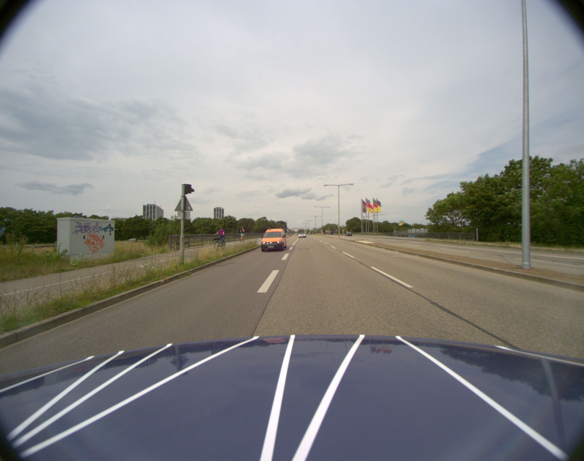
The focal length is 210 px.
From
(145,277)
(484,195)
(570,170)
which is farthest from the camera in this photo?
(484,195)

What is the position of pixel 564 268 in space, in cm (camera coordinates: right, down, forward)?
(1117, 148, 845)

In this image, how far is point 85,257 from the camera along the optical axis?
9.79 m

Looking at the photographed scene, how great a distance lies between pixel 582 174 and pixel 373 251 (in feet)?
68.3

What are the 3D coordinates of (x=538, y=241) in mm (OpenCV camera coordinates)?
(28821, 1006, 24092)

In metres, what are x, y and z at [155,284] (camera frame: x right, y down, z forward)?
(-4.23, 1.60, 6.31)

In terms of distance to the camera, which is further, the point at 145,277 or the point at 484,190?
the point at 484,190

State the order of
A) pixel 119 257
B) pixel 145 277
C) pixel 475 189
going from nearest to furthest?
pixel 145 277 → pixel 119 257 → pixel 475 189

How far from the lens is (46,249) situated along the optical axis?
1008 centimetres

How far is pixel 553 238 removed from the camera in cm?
2053

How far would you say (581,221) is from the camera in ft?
61.0

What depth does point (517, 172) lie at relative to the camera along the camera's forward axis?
74.2 feet

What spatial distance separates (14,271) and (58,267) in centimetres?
109

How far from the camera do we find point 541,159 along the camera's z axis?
21830 mm

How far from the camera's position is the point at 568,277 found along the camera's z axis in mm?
5957

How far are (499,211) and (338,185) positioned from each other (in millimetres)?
23036

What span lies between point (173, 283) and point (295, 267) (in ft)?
15.8

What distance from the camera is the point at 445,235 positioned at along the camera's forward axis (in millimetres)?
34769

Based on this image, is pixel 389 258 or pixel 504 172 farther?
pixel 504 172

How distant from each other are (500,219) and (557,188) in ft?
18.3

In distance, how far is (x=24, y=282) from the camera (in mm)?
6415

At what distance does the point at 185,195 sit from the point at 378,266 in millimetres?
8720

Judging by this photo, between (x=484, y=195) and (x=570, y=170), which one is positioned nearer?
(x=570, y=170)
